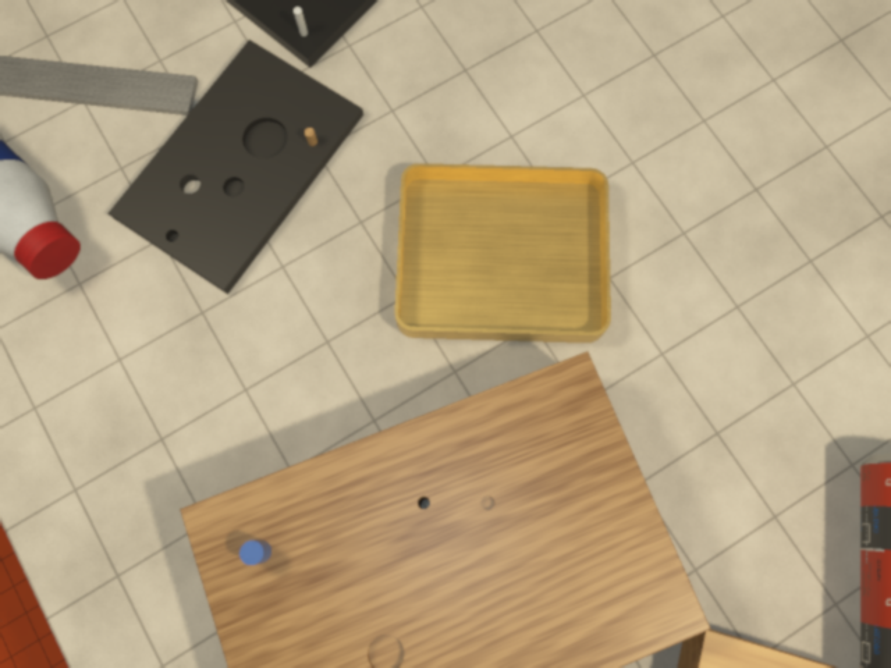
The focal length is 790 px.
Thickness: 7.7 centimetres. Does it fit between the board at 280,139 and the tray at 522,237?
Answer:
no
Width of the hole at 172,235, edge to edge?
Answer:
~0.7 centimetres
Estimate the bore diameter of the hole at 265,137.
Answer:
~2.6 centimetres
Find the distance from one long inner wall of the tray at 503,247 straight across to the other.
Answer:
~9.2 centimetres
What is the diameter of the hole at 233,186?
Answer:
~1.2 centimetres
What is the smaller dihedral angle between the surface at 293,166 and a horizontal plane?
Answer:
~0°
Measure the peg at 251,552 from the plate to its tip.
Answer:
~1.6 centimetres
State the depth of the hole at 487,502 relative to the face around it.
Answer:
~0.3 centimetres
